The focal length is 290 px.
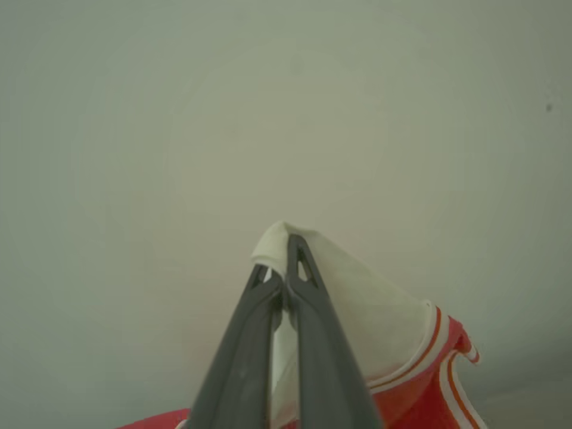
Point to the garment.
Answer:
[373,322]

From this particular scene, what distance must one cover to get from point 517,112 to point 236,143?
0.296 m

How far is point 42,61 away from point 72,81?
4.8 cm

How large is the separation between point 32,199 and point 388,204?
0.482 meters

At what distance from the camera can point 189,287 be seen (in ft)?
1.326

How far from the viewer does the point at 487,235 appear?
31.8cm

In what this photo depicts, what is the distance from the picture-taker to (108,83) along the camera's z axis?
355 millimetres

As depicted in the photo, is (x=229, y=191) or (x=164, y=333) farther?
(x=164, y=333)

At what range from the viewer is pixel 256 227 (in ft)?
1.196

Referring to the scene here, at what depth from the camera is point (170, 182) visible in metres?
0.371

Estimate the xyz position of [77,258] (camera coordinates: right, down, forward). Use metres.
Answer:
(-0.303, 0.064, 0.426)

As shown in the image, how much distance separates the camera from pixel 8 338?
0.497 meters

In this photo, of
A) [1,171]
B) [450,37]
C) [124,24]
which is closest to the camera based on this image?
[450,37]

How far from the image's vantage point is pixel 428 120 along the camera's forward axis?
0.304 metres

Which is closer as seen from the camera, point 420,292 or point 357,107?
point 357,107

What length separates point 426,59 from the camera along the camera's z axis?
29.1 cm

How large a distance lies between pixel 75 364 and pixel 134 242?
0.917ft

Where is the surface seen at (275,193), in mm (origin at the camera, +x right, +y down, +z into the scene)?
(-12, -25, 351)
